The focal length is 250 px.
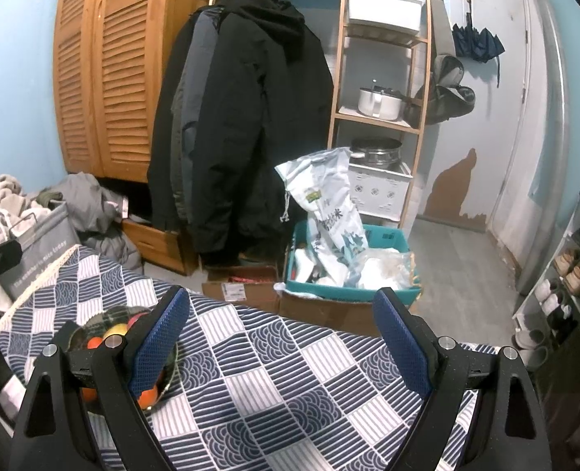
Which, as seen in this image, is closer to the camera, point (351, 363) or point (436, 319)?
point (351, 363)

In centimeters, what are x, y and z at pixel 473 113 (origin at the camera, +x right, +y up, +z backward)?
(114.3, 72.4, -111.5)

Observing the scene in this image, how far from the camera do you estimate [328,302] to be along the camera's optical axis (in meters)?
0.607

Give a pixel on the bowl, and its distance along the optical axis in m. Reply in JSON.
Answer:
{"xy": [100, 322], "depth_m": 0.396}

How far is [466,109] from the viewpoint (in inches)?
22.94

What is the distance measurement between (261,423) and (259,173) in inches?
22.85

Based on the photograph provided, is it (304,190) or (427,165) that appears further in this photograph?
(427,165)

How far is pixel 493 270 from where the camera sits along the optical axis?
3.824 feet

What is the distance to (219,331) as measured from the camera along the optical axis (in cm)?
42.4

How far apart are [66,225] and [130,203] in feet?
1.577

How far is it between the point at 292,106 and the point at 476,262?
138.7 centimetres

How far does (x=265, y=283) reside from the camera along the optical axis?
0.824 metres

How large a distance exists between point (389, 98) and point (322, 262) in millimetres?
537

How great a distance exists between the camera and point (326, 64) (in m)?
0.784

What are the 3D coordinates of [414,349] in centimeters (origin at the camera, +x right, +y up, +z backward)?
(4.2, -3.9, -7.2)

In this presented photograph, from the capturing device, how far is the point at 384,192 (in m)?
0.750

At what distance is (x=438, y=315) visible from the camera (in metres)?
0.935

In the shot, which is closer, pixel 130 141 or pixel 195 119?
pixel 195 119
